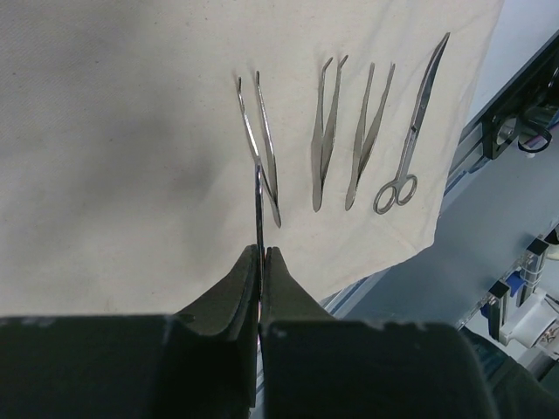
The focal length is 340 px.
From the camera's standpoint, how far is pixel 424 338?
0.032 meters

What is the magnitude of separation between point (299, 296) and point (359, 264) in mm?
232

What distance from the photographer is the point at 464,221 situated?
1.360 feet

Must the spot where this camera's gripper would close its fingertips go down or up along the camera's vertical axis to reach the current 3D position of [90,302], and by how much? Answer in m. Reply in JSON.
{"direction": "down", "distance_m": 0.028}

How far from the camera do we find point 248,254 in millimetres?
129

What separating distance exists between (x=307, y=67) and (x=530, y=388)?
1049 millimetres

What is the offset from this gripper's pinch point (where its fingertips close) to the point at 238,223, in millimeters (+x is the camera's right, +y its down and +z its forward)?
(-18, -11, 53)

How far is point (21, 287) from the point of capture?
0.149 m

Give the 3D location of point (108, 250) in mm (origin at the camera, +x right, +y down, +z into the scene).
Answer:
(-81, 18, 164)

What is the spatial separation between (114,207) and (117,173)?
1.7 centimetres

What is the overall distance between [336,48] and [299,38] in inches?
1.00

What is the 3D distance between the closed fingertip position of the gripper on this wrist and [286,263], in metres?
0.101

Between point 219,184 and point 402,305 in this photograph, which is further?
point 402,305

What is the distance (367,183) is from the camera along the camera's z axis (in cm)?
25.5

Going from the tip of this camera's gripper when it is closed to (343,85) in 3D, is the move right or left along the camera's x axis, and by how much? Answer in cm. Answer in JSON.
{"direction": "right", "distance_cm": 4.2}

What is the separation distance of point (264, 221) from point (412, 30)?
0.472 ft

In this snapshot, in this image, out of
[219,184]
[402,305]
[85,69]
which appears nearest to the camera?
[85,69]

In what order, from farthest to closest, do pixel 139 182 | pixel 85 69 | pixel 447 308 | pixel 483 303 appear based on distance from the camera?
1. pixel 483 303
2. pixel 447 308
3. pixel 139 182
4. pixel 85 69

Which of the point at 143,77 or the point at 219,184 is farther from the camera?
the point at 219,184

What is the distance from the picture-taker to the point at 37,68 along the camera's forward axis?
0.377 feet

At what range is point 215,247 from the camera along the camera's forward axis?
20.2cm

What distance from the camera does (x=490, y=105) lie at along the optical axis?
12.24 inches

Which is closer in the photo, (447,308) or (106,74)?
(106,74)

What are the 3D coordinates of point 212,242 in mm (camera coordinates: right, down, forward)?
(-38, 17, 199)

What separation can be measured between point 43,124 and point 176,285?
110 millimetres

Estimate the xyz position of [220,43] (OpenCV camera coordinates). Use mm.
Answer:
(-24, -72, 144)

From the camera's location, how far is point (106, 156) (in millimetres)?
142
